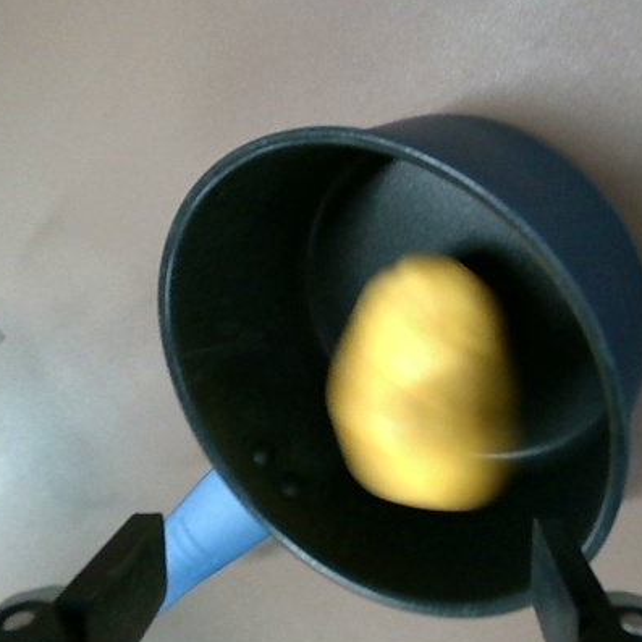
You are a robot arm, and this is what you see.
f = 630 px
Would the yellow potato remain out ahead of the end effector after it moves 10 cm forward? Answer yes or no.
No
is it lined up with the yellow potato within 5 cm or not
Answer yes or no.
Yes
